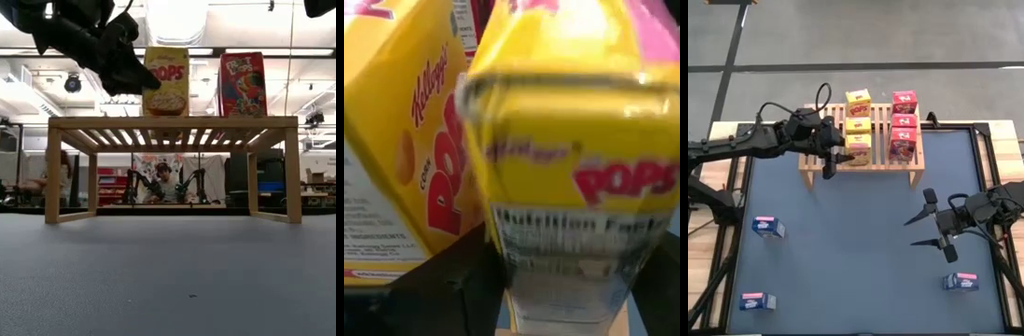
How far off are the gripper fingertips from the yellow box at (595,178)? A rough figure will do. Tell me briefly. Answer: The separation between the fingertips and the yellow box at (595,178) measures 6 centimeters.
